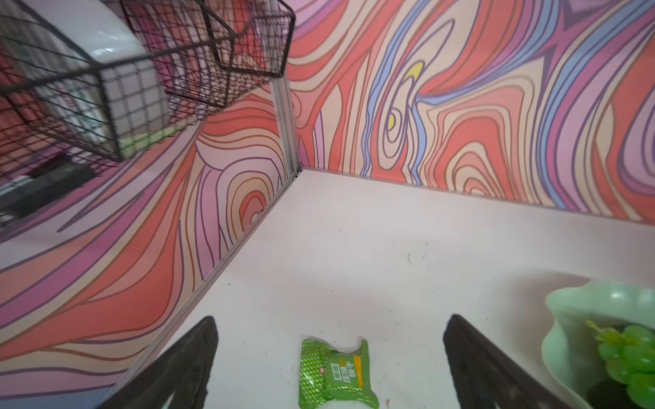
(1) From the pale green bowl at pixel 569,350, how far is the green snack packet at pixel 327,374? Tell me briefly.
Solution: My estimate is 10.8 inches.
